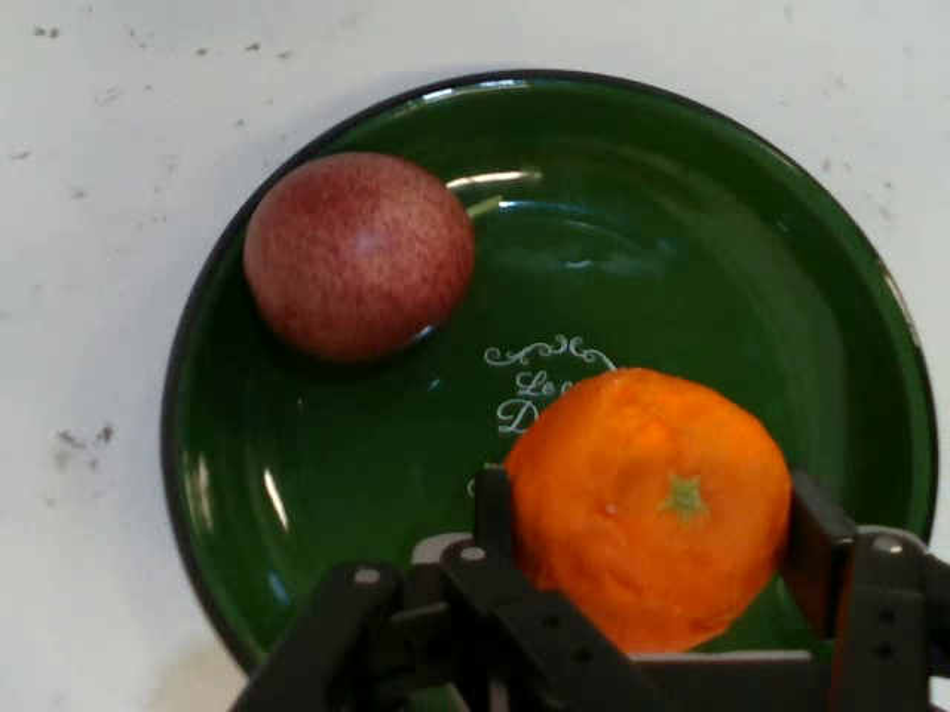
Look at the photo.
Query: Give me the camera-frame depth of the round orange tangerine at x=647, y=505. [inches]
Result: 6.2 in or so.
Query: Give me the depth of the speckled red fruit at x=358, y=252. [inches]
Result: 9.6 in or so.
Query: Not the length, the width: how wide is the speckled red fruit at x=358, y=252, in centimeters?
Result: 6.6 cm wide.
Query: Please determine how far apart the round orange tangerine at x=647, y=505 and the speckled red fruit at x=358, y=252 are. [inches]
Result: Straight line: 4.7 in.
